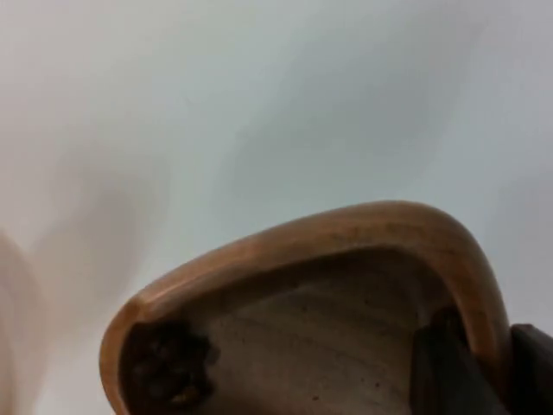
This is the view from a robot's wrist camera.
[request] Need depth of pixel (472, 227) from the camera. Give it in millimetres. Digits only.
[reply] 306
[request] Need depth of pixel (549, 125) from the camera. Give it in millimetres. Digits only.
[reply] 309
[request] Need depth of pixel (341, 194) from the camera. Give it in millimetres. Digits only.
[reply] 315
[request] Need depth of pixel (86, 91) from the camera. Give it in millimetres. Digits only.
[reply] 336
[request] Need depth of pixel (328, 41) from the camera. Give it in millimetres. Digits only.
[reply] 325
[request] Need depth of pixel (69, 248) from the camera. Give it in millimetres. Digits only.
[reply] 327
